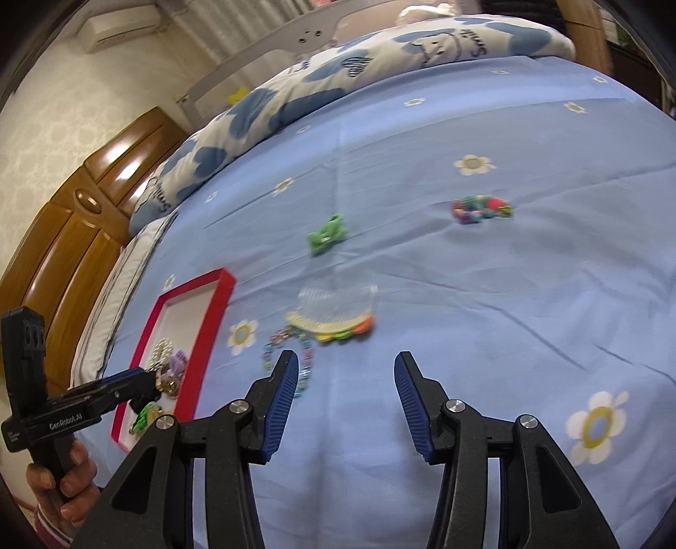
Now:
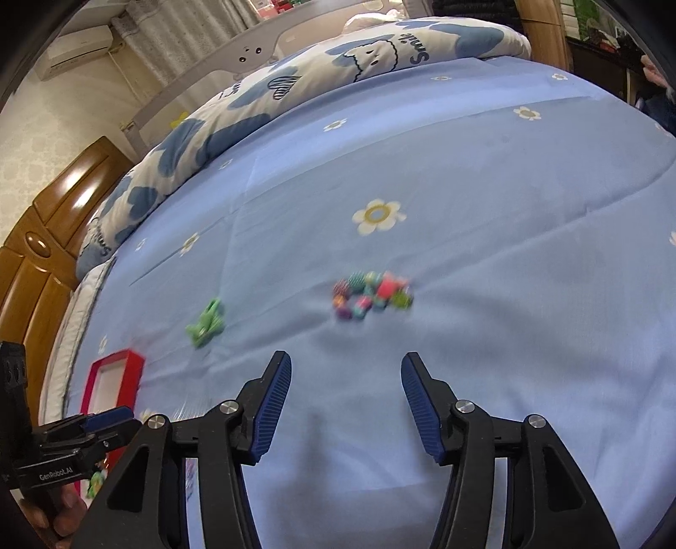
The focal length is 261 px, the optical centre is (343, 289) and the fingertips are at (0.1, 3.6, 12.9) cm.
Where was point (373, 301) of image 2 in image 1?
[485, 212]
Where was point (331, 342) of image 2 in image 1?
[458, 236]
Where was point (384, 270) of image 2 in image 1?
[488, 195]
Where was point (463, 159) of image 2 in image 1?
[530, 135]
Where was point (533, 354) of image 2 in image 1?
[595, 248]
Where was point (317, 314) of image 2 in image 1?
[441, 220]
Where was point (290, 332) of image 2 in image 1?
[419, 234]
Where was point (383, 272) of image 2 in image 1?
[488, 196]
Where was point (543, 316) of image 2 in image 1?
[598, 228]
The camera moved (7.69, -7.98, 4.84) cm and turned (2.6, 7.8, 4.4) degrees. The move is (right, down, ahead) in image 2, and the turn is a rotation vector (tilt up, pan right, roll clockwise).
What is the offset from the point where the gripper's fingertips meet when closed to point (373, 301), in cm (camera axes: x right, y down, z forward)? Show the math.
Same point in image 1: (485, 212)
Lens distortion: too large to triangulate
Depth by eye ≈ 18.1 cm
Right of the camera = (x - centre x) * depth / focal length = (373 - 343) * 18.1 / 261 = 2.1 cm
Down from the camera = (y - centre y) * depth / focal length = (301 - 289) * 18.1 / 261 = 0.8 cm
From the fingertips = (right, down, depth) - fingertips = (2.1, 0.8, 18.1) - (0.1, 3.6, 12.9) = (2.0, -2.8, 5.2) cm
Would the fingertips close on that exact spot? no
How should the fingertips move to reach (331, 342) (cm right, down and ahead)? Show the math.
Same point in image 1: (458, 236)
Lens distortion: too large to triangulate
Depth by eye ≈ 17.8 cm
Right of the camera = (x - centre x) * depth / focal length = (331 - 343) * 17.8 / 261 = -0.8 cm
Down from the camera = (y - centre y) * depth / focal length = (342 - 289) * 17.8 / 261 = 3.6 cm
From the fingertips = (right, down, depth) - fingertips = (-0.8, 3.6, 17.8) - (0.1, 3.6, 12.9) = (-0.9, 0.0, 4.9) cm
Would the fingertips close on that exact spot? no
